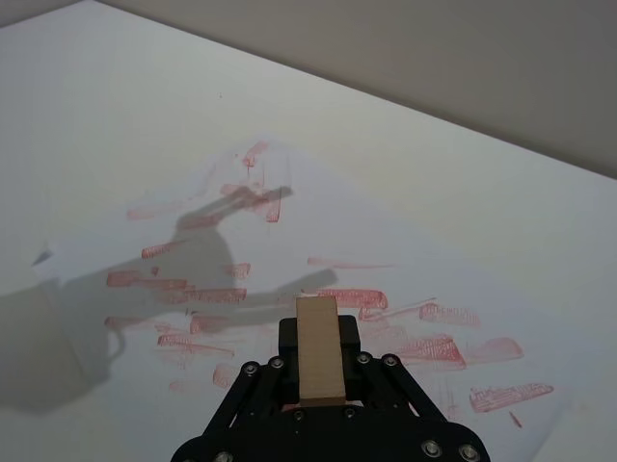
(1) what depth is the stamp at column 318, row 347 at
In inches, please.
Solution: about 5.7 in
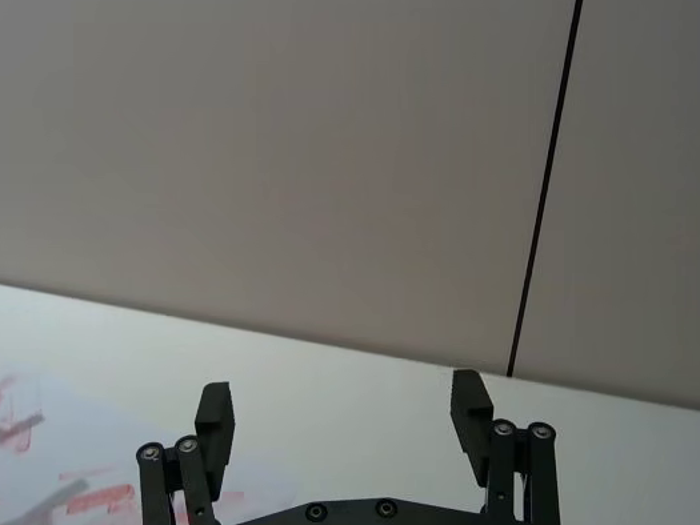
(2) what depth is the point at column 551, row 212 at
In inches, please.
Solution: about 14.7 in
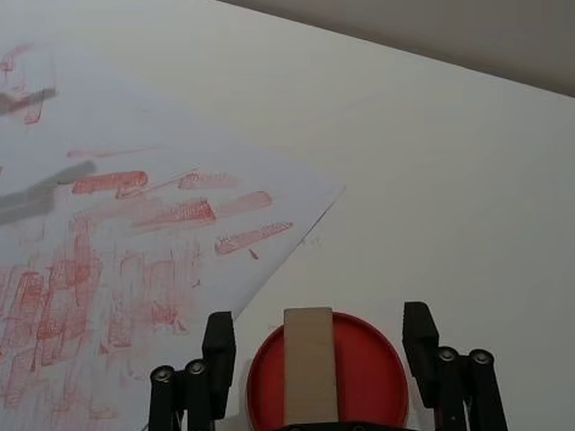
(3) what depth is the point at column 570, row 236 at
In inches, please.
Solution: about 9.6 in
